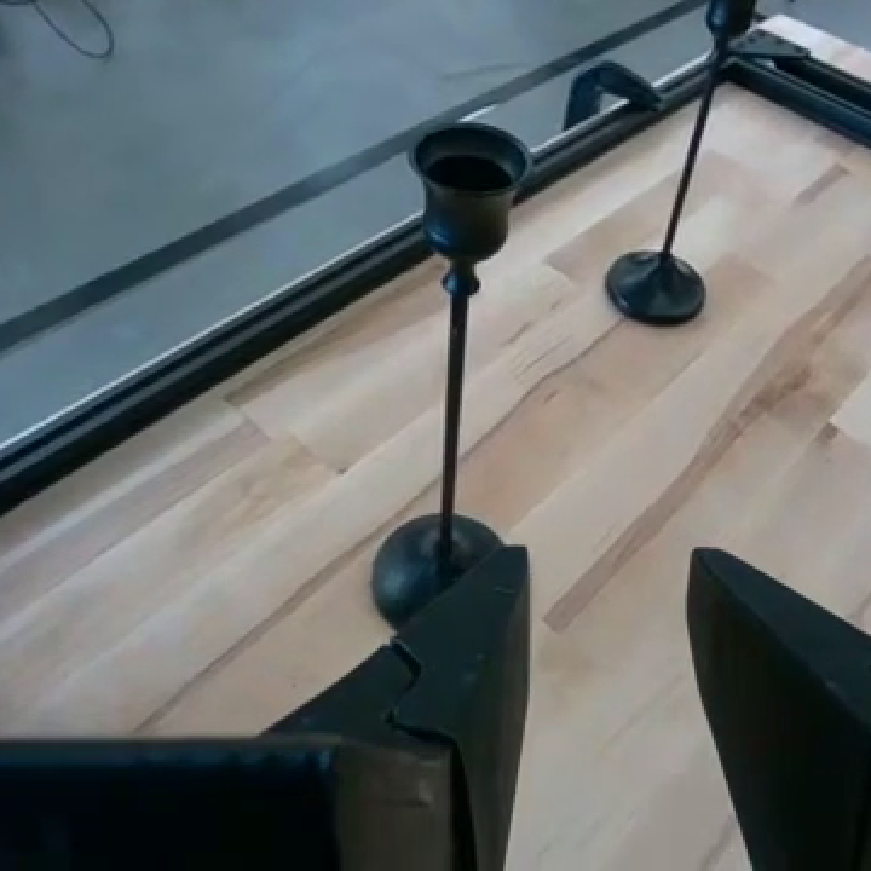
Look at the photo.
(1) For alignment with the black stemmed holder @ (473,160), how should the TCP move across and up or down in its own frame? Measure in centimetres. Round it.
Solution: Go 3 cm to the left and 6 cm up.
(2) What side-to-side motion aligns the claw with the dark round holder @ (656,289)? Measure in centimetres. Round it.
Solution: Close to 7 cm to the right.
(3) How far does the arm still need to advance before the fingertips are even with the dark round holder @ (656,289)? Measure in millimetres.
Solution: 430 mm along the approach axis.
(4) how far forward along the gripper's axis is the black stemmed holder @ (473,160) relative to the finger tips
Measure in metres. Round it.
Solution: It's 0.13 m.
